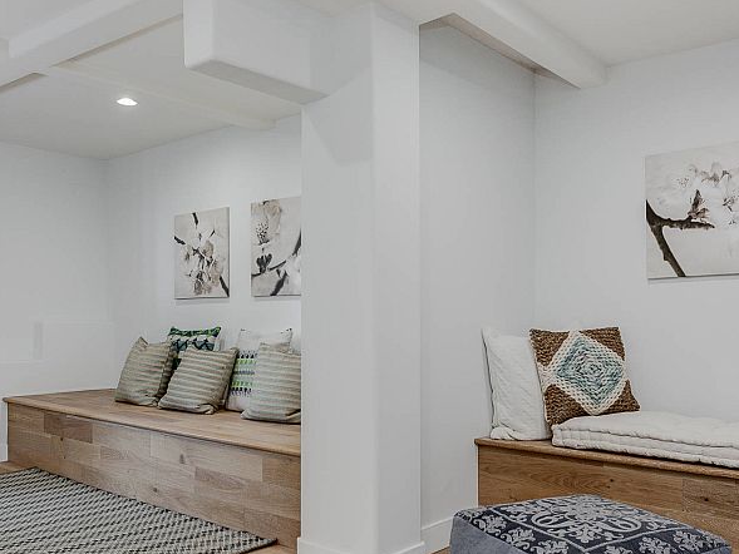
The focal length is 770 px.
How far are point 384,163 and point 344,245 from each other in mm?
344

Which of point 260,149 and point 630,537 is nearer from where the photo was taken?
point 630,537

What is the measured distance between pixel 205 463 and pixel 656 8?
2875mm

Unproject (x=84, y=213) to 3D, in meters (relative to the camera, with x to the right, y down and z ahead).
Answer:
(-2.21, -0.48, 6.16)

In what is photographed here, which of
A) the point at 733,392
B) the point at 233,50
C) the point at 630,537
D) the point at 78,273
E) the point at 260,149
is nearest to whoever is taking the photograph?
the point at 630,537

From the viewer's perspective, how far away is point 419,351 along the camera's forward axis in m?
3.08

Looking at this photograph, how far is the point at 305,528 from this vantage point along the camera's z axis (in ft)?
10.1

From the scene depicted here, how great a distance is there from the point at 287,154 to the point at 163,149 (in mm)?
1369

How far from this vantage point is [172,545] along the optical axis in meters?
3.38

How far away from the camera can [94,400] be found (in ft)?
17.6

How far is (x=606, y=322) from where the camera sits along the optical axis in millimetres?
3678

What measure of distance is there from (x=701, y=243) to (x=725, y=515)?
125cm

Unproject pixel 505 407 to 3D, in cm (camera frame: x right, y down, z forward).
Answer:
(61, 59, 341)

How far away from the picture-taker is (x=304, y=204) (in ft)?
10.3

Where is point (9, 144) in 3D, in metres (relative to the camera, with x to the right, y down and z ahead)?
(-2.57, -0.94, 5.74)

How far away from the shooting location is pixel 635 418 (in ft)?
10.7

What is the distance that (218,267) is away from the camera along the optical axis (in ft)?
17.2

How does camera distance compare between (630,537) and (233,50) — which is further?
(233,50)

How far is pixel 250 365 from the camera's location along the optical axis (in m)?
4.68

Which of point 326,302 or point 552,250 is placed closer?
point 326,302

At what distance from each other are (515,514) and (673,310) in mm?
1543

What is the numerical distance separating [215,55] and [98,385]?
4.07 m

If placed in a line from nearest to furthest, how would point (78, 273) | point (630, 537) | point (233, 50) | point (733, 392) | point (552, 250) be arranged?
point (630, 537) < point (233, 50) < point (733, 392) < point (552, 250) < point (78, 273)
